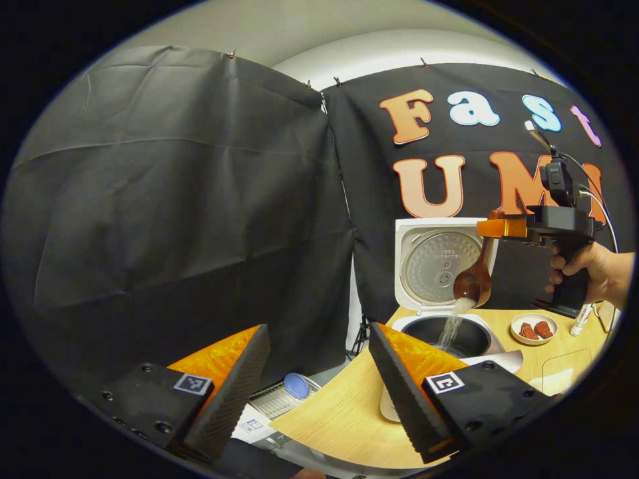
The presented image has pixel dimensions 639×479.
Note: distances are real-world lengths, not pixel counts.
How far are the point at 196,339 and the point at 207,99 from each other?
0.866 m

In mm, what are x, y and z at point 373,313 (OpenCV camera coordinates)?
(316, 492, 1151)

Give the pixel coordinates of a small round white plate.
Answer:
(533, 328)

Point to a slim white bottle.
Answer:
(580, 320)

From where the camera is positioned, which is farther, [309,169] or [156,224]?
[309,169]

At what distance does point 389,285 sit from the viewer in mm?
1098

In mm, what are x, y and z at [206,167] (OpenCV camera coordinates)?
(-326, -237, 521)

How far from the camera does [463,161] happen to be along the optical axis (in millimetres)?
696

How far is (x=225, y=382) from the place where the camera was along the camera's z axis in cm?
6.8

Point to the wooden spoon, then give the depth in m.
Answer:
(473, 283), 0.266 m

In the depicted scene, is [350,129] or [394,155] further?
[350,129]

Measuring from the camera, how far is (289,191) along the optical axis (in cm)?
79.0

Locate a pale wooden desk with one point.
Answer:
(343, 419)

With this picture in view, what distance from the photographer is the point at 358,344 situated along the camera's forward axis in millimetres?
1248

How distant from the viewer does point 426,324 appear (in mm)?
417

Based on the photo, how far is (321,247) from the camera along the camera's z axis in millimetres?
957

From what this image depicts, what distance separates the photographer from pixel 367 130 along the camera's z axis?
1.007m

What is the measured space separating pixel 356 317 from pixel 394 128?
1232 millimetres

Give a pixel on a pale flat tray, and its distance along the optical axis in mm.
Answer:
(275,400), 888 mm

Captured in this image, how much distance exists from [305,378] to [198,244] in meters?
1.055

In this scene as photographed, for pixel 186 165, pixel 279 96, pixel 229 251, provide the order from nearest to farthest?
1. pixel 186 165
2. pixel 229 251
3. pixel 279 96

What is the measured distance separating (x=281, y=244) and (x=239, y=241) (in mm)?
178
